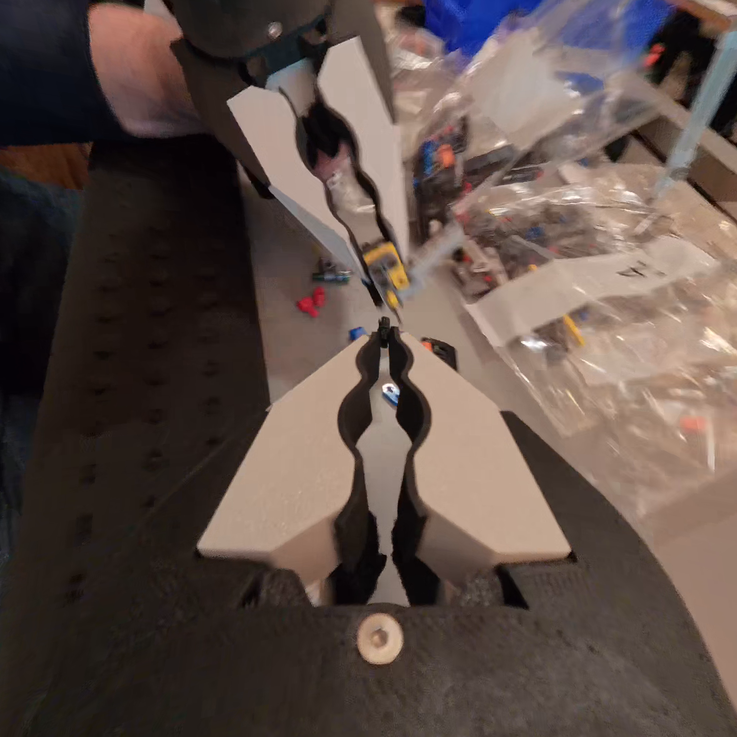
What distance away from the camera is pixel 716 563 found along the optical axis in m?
0.194

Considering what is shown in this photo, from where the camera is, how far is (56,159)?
0.629 metres

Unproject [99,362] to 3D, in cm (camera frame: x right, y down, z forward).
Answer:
(-12.9, -0.2, 19.1)

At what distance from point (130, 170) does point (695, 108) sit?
48.9 centimetres

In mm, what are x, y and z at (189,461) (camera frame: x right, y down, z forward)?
(-77, 41, 169)

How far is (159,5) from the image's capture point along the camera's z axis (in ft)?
1.576

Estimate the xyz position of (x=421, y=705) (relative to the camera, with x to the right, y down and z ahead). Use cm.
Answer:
(0.6, 3.9, 4.3)

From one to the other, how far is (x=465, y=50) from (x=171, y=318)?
54.7 centimetres

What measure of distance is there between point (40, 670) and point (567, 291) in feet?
1.002

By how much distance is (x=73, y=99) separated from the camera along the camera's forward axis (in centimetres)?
26.6

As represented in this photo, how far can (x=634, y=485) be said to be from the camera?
18.8 centimetres

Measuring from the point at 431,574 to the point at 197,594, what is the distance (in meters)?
0.142

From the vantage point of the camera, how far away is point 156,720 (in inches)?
1.69

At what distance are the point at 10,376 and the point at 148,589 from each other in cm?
40.0

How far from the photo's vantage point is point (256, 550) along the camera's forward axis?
0.210 feet

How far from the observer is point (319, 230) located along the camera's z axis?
19.2 cm

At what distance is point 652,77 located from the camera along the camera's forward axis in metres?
2.005

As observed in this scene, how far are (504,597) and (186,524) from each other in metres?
0.054
